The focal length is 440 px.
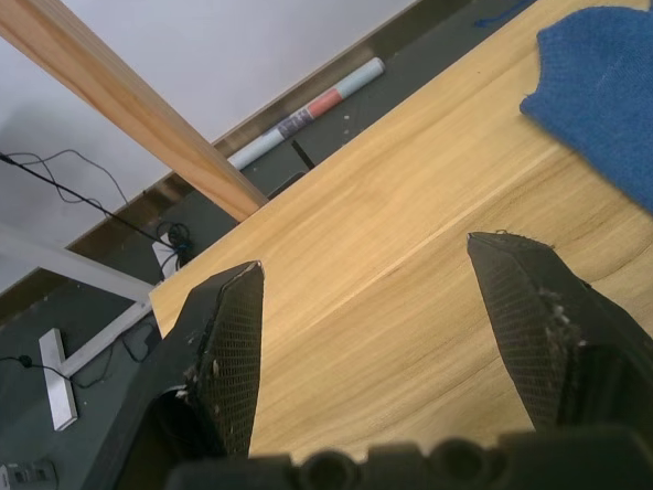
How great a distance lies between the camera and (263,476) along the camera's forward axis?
56 millimetres

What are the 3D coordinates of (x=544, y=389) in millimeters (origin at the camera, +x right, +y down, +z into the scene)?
(36, 23, 70)

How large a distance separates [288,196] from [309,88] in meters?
0.881

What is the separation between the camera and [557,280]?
0.232ft

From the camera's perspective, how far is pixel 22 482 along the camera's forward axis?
107.3 centimetres

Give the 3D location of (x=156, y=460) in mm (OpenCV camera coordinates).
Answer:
(-24, 31, 63)

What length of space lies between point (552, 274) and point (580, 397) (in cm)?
2.0

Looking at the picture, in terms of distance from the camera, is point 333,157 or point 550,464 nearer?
point 550,464

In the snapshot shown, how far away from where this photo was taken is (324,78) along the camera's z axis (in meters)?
1.131

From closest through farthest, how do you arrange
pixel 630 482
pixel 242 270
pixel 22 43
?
pixel 630 482, pixel 242 270, pixel 22 43

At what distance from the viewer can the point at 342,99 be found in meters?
1.168

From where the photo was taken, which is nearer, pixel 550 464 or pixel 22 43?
pixel 550 464

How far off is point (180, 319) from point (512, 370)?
0.063m

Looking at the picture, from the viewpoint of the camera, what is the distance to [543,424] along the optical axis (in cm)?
7.2

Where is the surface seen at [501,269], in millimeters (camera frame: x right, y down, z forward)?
(34, 5, 83)

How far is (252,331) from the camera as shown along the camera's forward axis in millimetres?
92

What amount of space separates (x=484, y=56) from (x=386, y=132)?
9.0 cm

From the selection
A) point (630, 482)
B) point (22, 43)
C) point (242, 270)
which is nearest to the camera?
point (630, 482)

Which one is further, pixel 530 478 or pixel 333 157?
pixel 333 157

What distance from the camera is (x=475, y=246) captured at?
0.098m

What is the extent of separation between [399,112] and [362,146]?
3.8 centimetres

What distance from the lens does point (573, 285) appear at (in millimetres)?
70

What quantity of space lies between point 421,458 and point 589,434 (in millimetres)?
21
